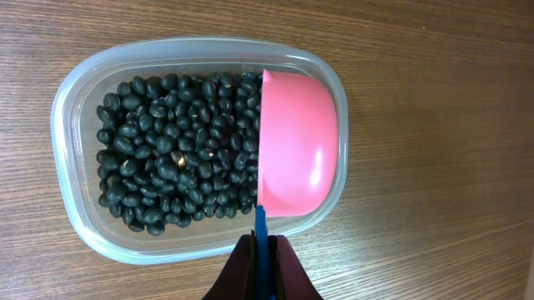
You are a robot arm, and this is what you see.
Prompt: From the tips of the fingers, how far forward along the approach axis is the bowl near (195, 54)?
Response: 2.9 in

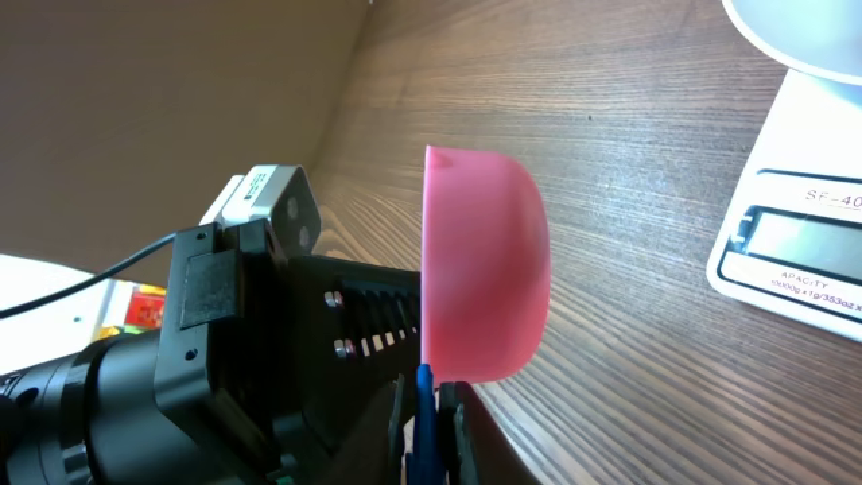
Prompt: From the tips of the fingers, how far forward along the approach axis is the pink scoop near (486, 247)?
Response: 1.2 in

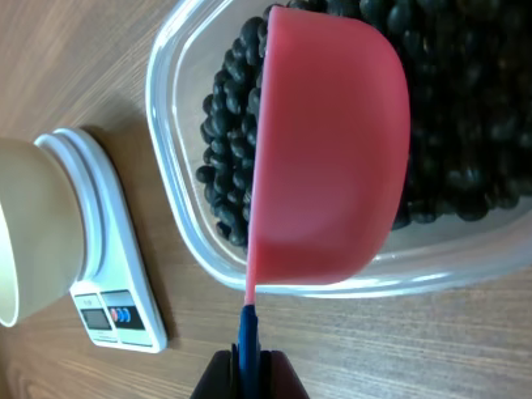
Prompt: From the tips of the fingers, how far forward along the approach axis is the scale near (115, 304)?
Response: 9.8 in

